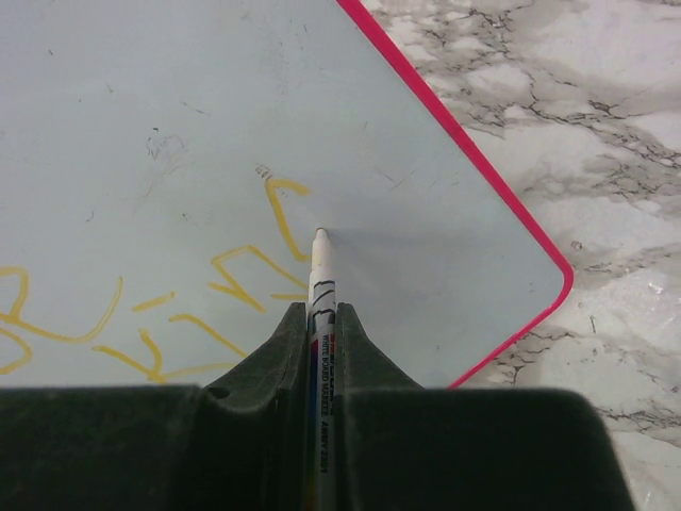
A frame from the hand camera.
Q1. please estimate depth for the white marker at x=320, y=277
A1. It's 156 millimetres away.

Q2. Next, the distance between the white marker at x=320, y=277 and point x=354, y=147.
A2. Looks like 53 millimetres.

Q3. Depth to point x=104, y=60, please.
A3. About 130 millimetres.

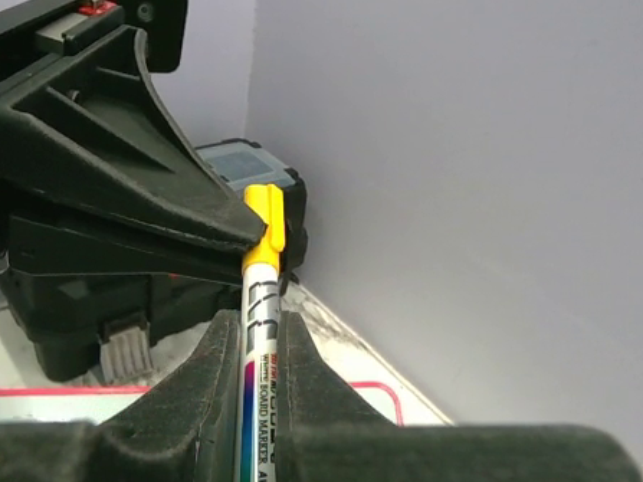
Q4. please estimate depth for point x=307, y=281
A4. It's 958 millimetres away.

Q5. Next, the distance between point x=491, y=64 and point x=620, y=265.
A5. Looks like 242 millimetres.

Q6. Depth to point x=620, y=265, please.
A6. About 558 millimetres.

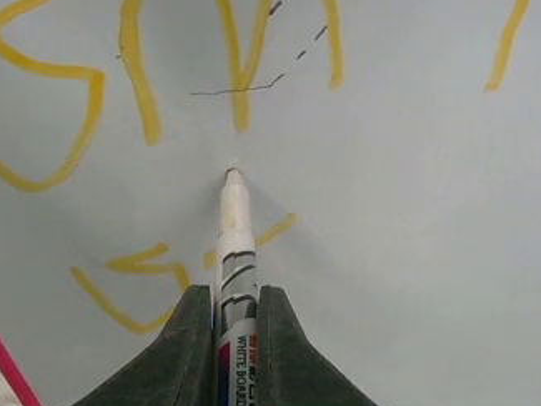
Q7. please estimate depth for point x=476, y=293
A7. It's 236 millimetres away.

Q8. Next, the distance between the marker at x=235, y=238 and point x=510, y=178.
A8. Looks like 98 millimetres.

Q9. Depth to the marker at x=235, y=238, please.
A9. About 158 millimetres.

